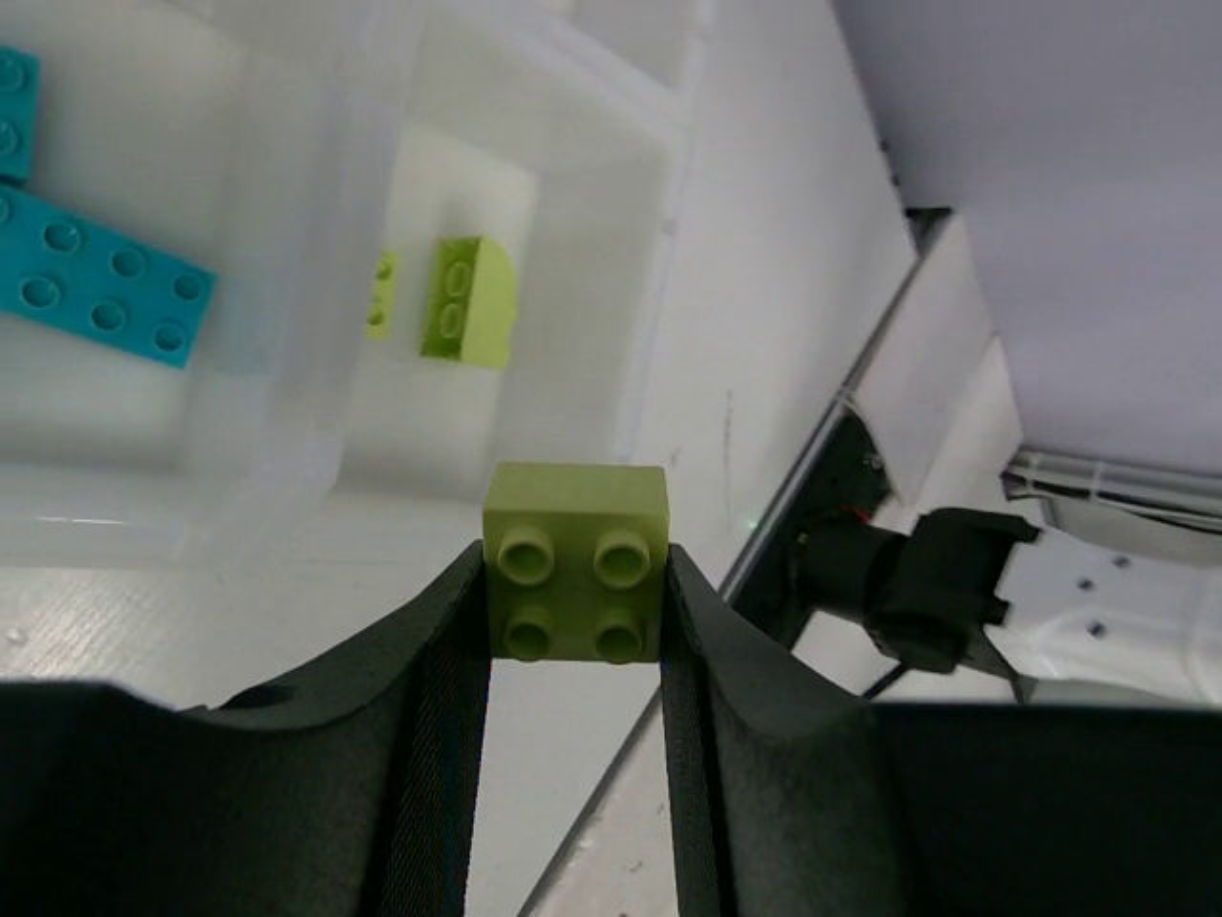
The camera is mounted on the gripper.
Say how far the loose lime-green brick at (468, 300) is from the flat cyan bricks at (105, 297). (Unit: centimetres)
around 11.5 centimeters
I'm curious how wide the loose lime-green brick at (468, 300) is. (Unit: centimetres)
around 3.5 centimeters
The flat cyan bricks at (105, 297) and the square lime-green four-stud brick: which one is nearer to the camera?
the square lime-green four-stud brick
